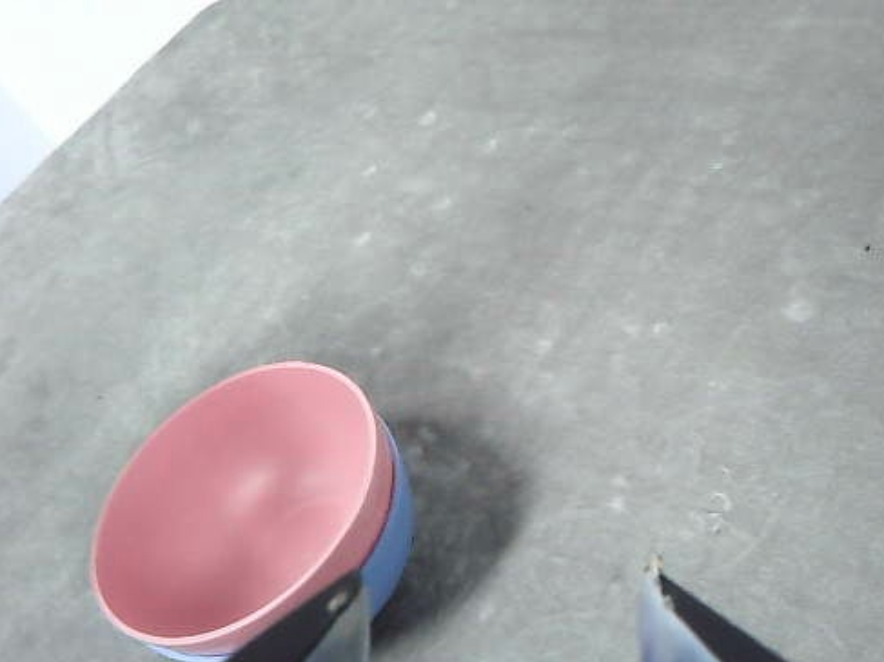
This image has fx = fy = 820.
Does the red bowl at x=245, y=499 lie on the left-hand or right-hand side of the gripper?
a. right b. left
b.

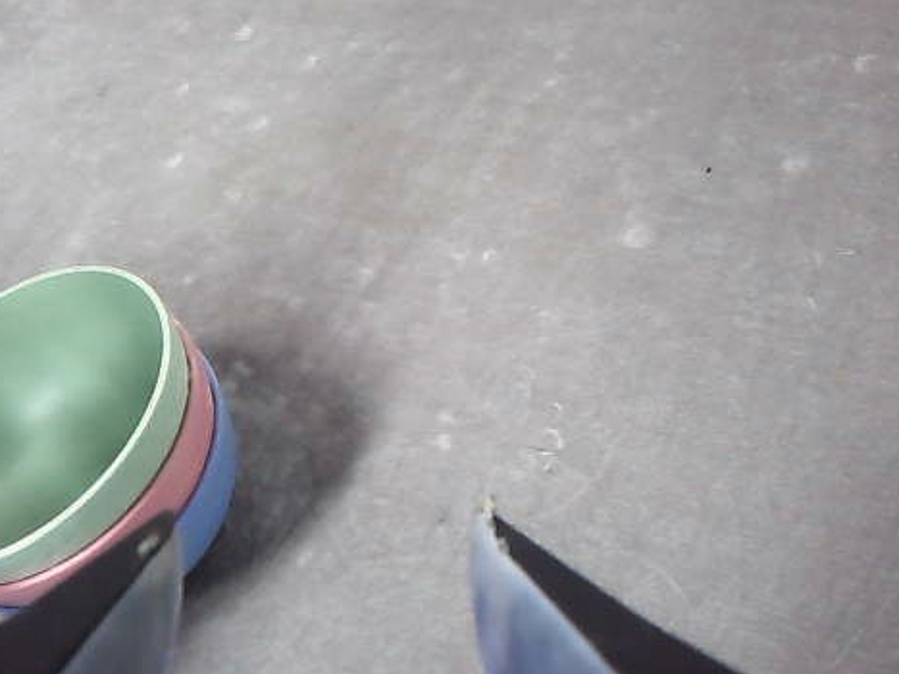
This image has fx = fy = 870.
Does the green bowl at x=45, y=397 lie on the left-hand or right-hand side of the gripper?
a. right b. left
b.

